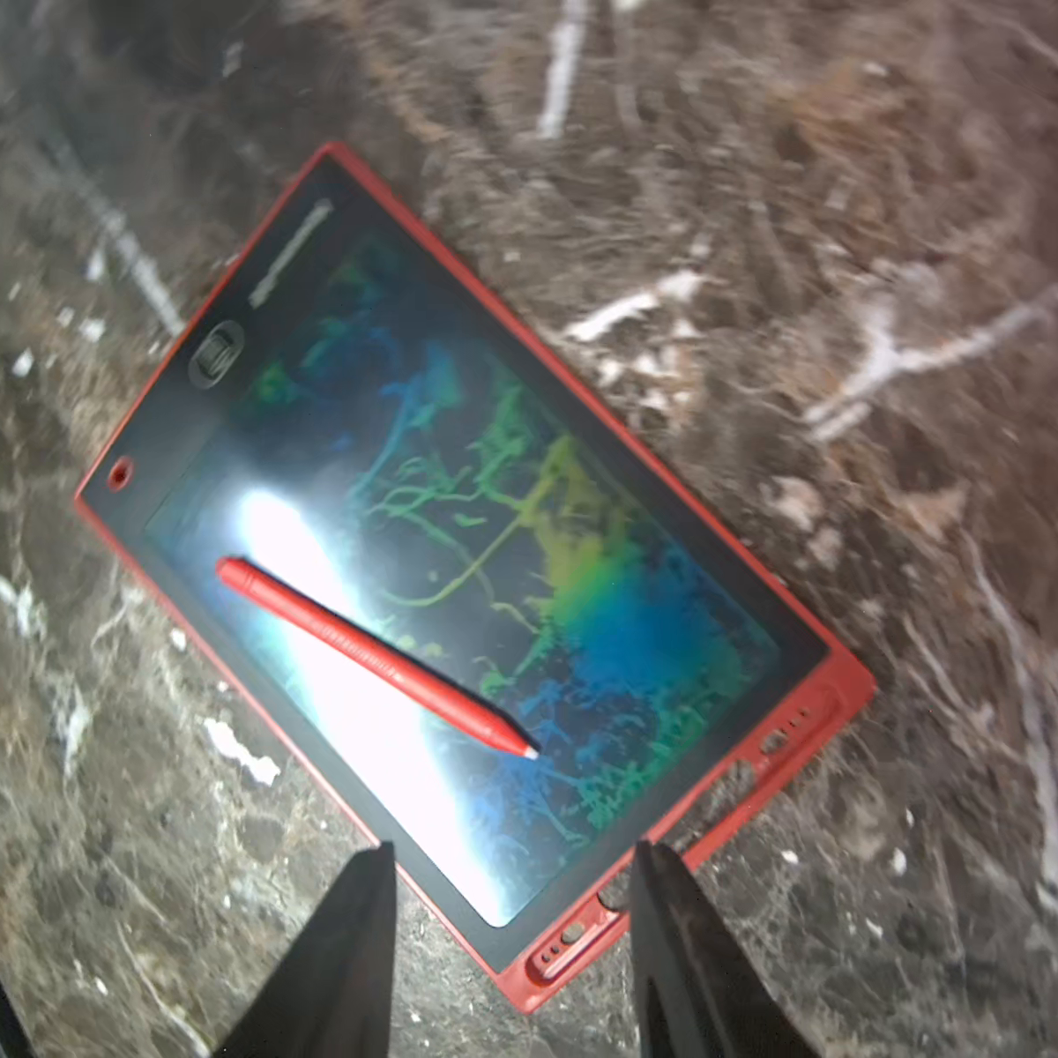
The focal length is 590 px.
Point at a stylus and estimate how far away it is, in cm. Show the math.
Position in the image: (249, 582)
Edge pixels: (218, 562), (536, 757)
Apparent size = sqrt((536 - 218)**2 + (757 - 562)**2) = 373 px
True size ~ 12.0 cm
Distance from the camera = focal length * true size / apparent size = 590 * 12.0 / 373 = 19.0 cm
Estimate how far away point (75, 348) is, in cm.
21.4
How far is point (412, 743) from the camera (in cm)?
19.0
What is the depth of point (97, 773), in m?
0.217
